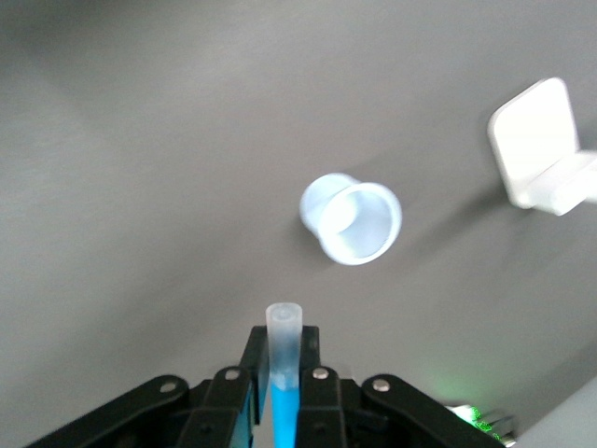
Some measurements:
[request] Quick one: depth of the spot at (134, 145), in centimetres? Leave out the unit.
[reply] 39.4
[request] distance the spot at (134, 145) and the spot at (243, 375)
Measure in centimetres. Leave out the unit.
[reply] 34.9
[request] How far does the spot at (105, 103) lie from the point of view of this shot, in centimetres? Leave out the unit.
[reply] 37.5
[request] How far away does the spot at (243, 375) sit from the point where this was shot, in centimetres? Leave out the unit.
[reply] 11.8
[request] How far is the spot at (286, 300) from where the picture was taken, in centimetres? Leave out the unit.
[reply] 50.4
